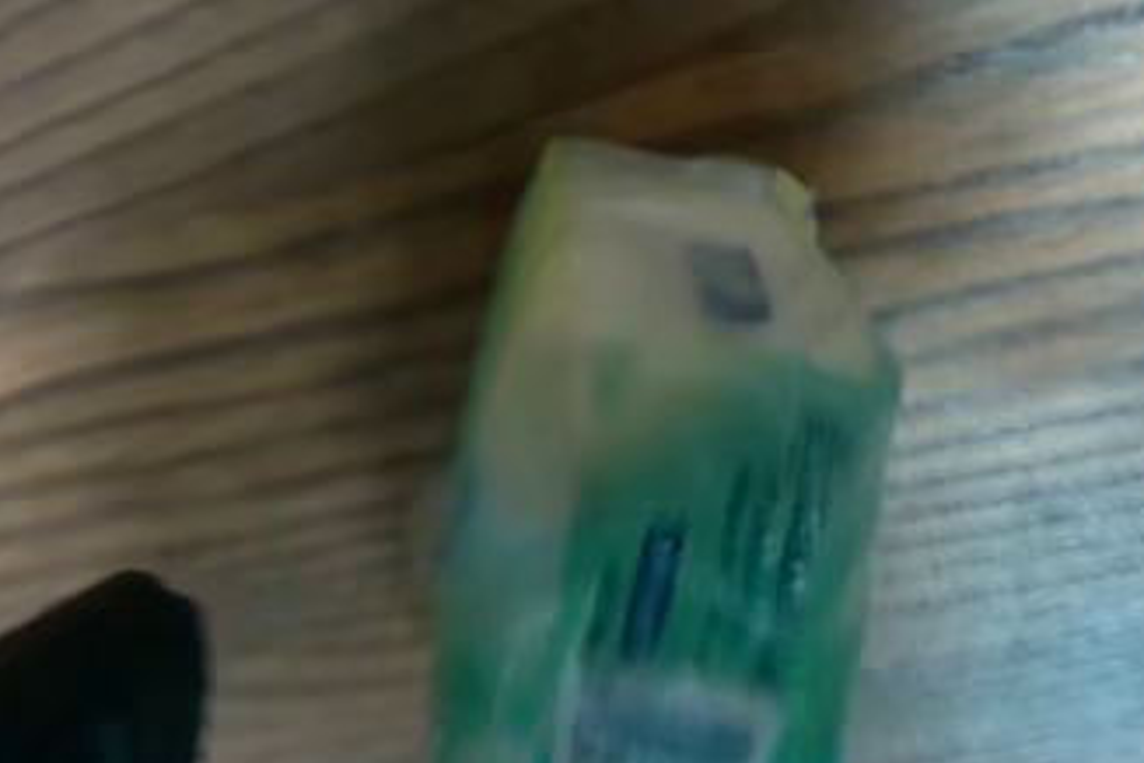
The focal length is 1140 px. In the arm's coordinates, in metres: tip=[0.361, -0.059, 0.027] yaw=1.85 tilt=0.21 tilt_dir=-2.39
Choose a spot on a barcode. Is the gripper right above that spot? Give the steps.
Barcode: at (666, 740)
Going straight down, the gripper lands at: (685, 639)
Offset right in the image ≈ 0.001 m
Offset up in the image ≈ 0.005 m, ignoring height (the point only appears below the landing spot because of the viewpoint)
Image right, in the arm's axes = (cos(yaw), sin(yaw)) = (cos(1.85), sin(1.85)) = (-0.276, 0.961)
Image up, in the arm's axes = (-sin(yaw), cos(yaw)) = (-0.961, -0.276)
Move = offset right × image right + offset up × image up = 0.001 × (-0.276, 0.961) + 0.005 × (-0.961, -0.276) = (-0.005, 0.000) m
Target = tip + move = (0.361, -0.059) + (-0.005, 0.000) = (0.356, -0.059) m
Distance to move = √((-0.005)² + 0.000²) = 0.005 m
Lined up (within 0.02 m)? 0.005 < 0.02, so yes
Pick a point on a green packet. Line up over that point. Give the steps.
Green packet: at (687, 386)
Going straight down, the gripper lands at: (685, 639)
Offset right in the image ≈ 0.001 m
Offset up in the image ≈ 0.027 m
Image right, in the arm's axes = (cos(yaw), sin(yaw)) = (cos(1.85), sin(1.85)) = (-0.276, 0.961)
Image up, in the arm's axes = (-sin(yaw), cos(yaw)) = (-0.961, -0.276)
Move = offset right × image right + offset up × image up = 0.001 × (-0.276, 0.961) + 0.027 × (-0.961, -0.276) = (-0.026, -0.006) m
Target = tip + move = (0.361, -0.059) + (-0.026, -0.006) = (0.335, -0.065) m
Distance to move = √((-0.026)² + (-0.006)²) = 0.027 m
Already lined up (within 0.02 m)? 0.027 ≥ 0.02, so no
